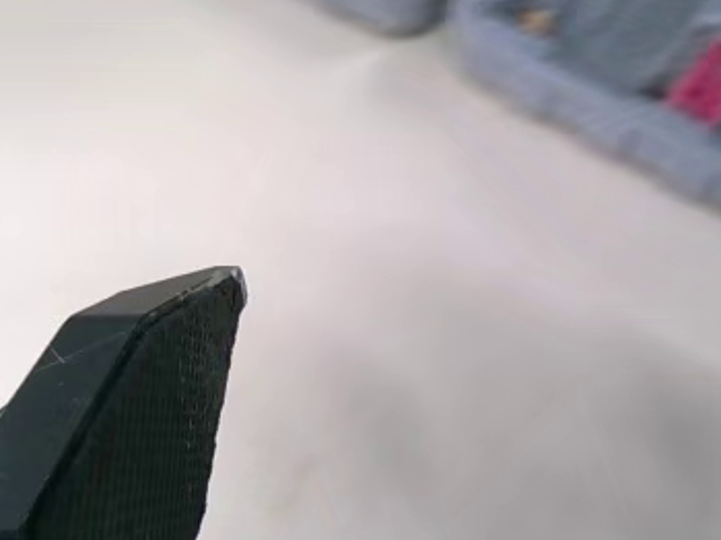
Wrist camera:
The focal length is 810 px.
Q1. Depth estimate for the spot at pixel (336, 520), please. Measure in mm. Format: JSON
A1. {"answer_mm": 165}

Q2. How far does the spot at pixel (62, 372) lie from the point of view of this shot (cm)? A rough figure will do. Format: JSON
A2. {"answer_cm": 7}

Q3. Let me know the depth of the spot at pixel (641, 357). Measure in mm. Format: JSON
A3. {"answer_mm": 186}

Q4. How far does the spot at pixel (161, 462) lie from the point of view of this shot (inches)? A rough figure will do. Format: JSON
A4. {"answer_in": 3}

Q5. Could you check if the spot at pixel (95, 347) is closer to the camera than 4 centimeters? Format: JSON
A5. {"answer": false}

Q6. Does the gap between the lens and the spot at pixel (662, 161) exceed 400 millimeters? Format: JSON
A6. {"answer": false}

